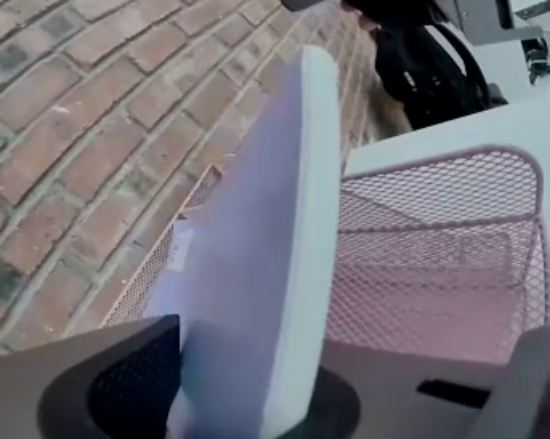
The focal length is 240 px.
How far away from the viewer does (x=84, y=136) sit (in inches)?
8.23

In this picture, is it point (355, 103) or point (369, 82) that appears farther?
point (369, 82)

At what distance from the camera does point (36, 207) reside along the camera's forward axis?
17.2 cm

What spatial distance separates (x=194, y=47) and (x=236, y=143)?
179mm

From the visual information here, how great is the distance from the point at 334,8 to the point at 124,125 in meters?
1.003

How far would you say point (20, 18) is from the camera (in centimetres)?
13.1

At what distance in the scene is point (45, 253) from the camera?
178 millimetres

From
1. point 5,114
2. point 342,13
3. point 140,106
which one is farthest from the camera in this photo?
point 342,13

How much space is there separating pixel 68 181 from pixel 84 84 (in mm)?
129

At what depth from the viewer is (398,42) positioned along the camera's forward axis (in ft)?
1.913

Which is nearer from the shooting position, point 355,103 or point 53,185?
point 53,185

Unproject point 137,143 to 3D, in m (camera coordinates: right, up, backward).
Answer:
(-0.167, 0.095, -0.257)

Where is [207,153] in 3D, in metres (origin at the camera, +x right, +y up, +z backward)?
(-0.095, 0.097, -0.333)

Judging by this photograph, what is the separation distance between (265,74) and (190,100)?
0.201m

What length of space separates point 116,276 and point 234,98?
1.087 ft

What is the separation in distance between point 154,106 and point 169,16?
0.183 metres

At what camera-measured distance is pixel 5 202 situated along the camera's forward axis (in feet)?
0.483

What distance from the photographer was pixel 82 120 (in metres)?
0.207

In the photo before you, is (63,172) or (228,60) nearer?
(63,172)

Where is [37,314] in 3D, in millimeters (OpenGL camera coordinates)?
(-237, -111, -168)

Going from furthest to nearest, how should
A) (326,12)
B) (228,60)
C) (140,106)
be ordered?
(326,12), (228,60), (140,106)

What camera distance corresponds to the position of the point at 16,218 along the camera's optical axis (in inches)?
6.15

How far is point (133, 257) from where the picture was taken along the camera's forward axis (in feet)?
0.825
